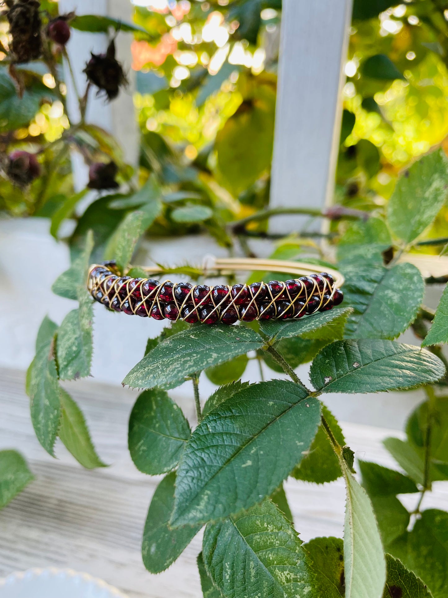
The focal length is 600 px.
Between the dried flower bud located at 106,72 and the gold wire wrapping located at 207,299, the distance is 123 mm.
Going straight from the surface at 334,14 to the garnet bangle bracelet located at 219,295 covers 152 mm.
The z-distance from the camera to the garnet bangle bracelet located at 219,295 is 160 mm.
